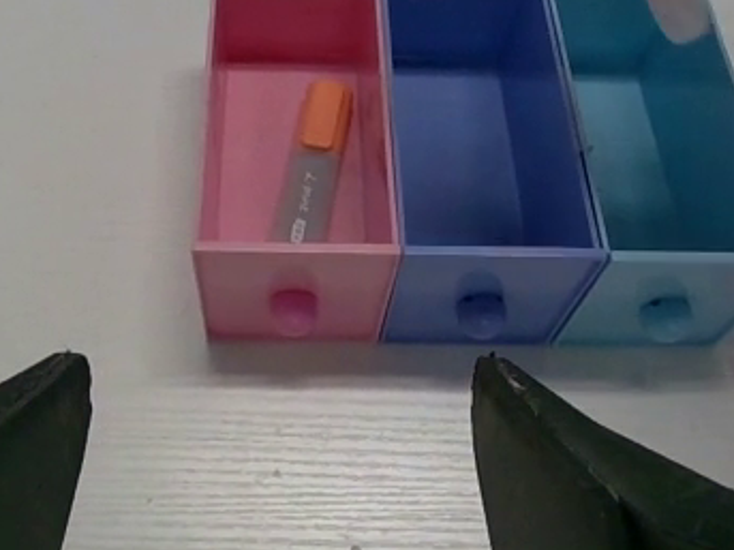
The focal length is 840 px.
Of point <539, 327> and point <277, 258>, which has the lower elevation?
point <539, 327>
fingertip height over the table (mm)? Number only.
188
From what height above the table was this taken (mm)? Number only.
326
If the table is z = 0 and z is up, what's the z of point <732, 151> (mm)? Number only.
57
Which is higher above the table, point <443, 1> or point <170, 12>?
point <443, 1>
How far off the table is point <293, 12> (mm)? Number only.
34
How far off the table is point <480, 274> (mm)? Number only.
60
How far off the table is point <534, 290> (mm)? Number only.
47
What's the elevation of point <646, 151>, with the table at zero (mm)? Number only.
0
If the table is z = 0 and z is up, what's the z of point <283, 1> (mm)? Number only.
41
